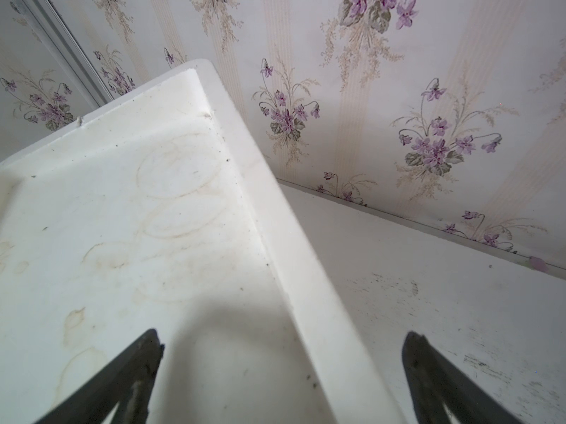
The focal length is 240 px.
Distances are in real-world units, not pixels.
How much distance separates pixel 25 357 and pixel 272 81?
389 mm

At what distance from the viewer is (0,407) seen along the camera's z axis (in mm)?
95

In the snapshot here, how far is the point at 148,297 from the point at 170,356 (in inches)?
1.05

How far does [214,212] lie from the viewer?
124 millimetres

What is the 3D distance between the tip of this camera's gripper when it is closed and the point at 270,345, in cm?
0.4

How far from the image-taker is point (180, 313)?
0.109 meters

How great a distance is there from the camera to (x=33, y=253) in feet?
0.426

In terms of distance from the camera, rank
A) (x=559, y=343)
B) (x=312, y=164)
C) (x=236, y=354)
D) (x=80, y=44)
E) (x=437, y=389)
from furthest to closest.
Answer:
(x=80, y=44) → (x=312, y=164) → (x=559, y=343) → (x=236, y=354) → (x=437, y=389)

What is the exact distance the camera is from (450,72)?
27.1 cm

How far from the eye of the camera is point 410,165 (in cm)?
37.1

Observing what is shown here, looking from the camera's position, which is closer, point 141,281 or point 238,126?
point 141,281

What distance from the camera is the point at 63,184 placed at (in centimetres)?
15.9

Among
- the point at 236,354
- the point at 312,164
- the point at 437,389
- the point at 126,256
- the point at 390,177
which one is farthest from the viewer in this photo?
the point at 312,164

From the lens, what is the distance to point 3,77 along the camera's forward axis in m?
0.473

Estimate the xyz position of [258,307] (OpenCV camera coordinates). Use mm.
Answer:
(-11, 39, 104)

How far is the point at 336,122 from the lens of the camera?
0.377 m

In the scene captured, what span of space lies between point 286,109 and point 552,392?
1.516 feet

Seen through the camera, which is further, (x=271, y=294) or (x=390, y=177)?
(x=390, y=177)

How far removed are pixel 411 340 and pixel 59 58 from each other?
0.793 metres

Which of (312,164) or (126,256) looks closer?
(126,256)

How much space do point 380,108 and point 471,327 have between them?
28.2 cm

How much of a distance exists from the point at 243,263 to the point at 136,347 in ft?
0.165

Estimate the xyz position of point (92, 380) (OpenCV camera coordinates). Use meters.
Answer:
(-0.056, 0.046, 0.069)

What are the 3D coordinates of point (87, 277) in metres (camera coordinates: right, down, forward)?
(-0.096, 0.030, 0.116)

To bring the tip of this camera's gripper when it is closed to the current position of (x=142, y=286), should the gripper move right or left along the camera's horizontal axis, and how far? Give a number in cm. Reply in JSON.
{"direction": "left", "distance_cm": 6.4}

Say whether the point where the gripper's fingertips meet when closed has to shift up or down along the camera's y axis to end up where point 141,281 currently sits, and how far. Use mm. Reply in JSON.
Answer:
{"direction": "up", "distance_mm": 20}

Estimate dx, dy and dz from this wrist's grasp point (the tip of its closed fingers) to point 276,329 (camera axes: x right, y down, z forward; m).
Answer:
(-0.002, -0.005, 0.002)
